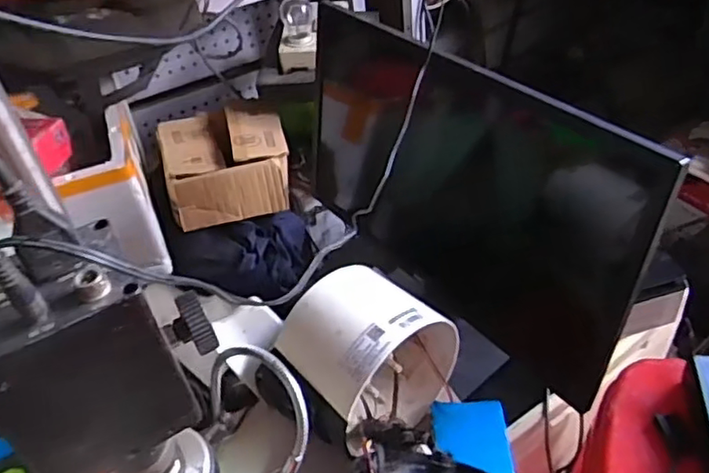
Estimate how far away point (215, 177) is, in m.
1.044
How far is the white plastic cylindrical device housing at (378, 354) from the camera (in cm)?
55.4
